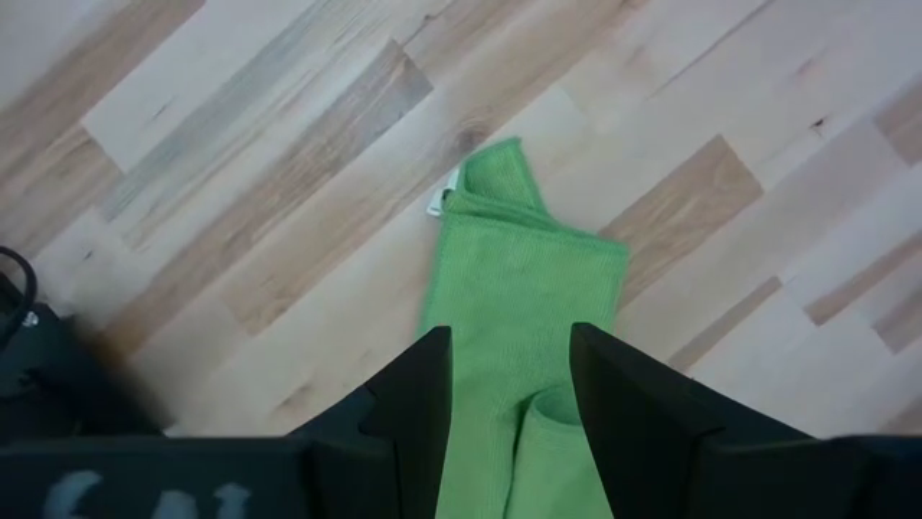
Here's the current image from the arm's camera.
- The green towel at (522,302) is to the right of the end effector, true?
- yep
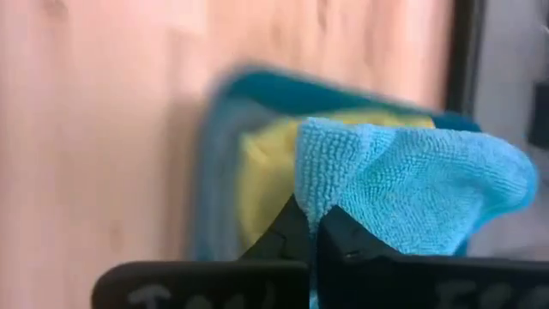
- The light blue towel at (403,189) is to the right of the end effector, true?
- yep
